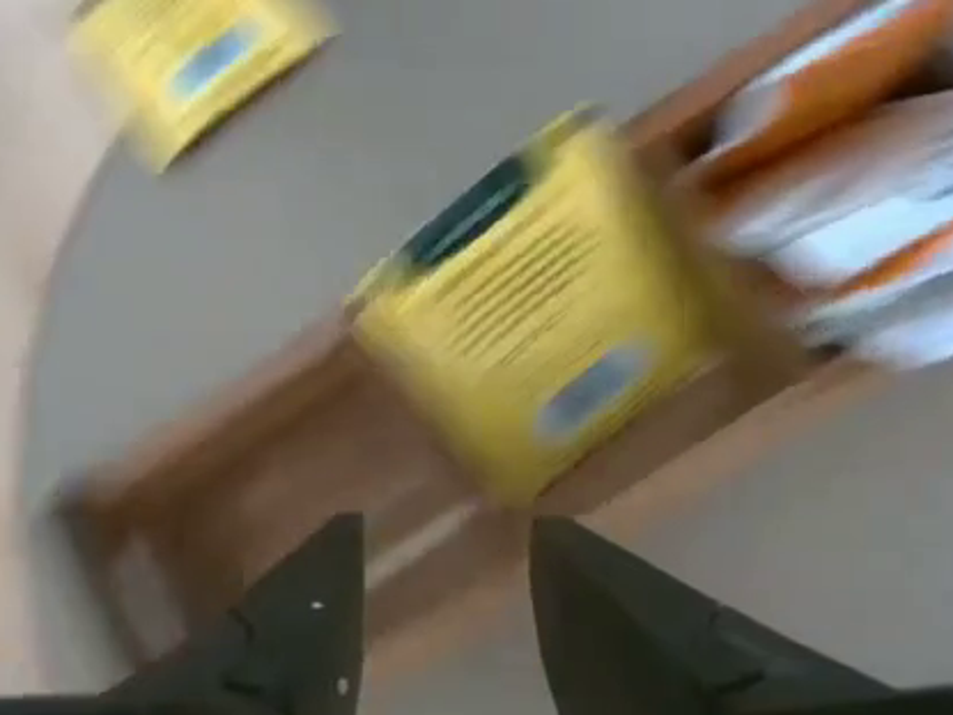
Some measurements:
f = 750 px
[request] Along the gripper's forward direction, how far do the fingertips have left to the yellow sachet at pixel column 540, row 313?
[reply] 7.7 centimeters.
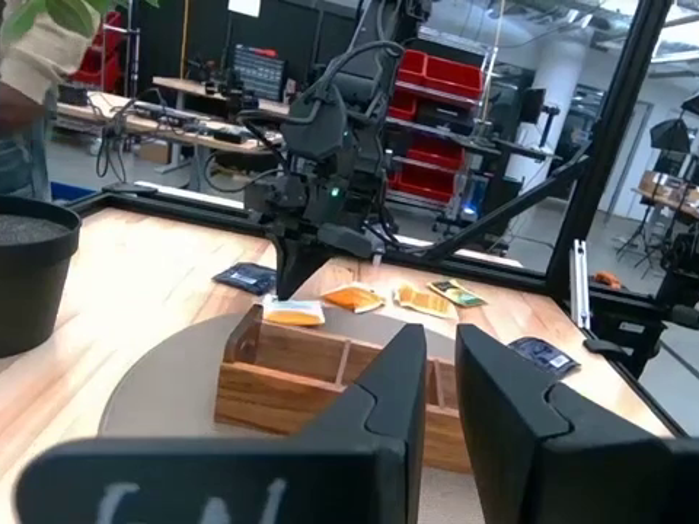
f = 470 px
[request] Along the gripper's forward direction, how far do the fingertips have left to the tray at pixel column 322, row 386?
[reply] 19.0 centimeters.
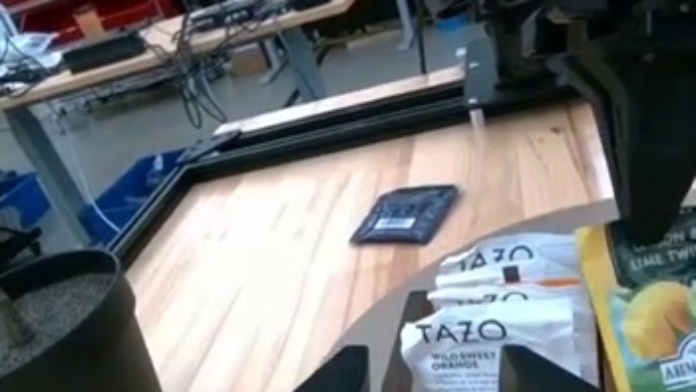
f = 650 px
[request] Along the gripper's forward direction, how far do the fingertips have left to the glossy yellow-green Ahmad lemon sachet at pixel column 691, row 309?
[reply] 12.0 centimeters.
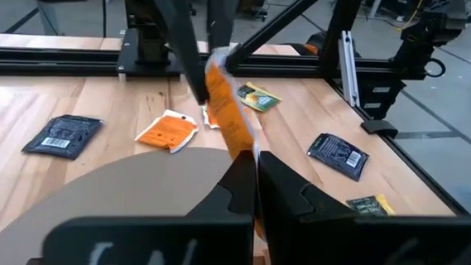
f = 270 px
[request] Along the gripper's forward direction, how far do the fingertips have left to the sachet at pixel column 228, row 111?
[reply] 1.3 centimeters.
